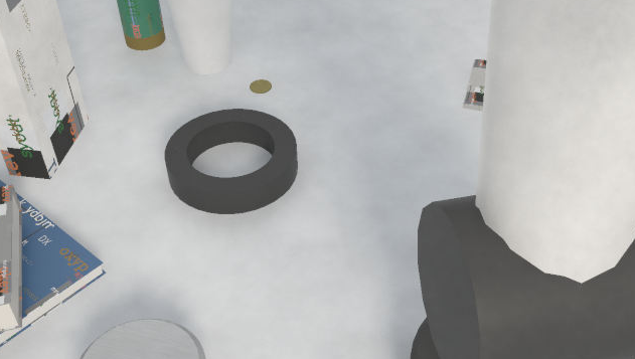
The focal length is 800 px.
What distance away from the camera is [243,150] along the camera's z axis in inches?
28.23

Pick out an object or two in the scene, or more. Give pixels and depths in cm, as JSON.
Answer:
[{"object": "coin", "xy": [261, 86], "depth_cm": 78.7}, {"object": "box", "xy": [17, 59], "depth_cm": 62.0}]

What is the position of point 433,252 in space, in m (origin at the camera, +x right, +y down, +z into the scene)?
(0.065, 0.041, 0.448)

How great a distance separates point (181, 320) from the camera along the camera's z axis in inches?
22.55

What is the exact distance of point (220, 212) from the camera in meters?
0.654

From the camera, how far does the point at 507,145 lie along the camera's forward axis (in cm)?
37.1

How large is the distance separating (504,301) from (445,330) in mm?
68

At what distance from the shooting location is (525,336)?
39.1 cm

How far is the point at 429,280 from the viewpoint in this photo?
0.466 meters

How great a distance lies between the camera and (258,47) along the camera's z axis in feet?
2.771

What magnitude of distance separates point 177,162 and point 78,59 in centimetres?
24.2

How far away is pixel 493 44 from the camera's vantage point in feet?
1.189

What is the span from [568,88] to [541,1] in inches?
1.53

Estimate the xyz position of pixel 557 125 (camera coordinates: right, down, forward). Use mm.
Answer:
(103, -23, 348)
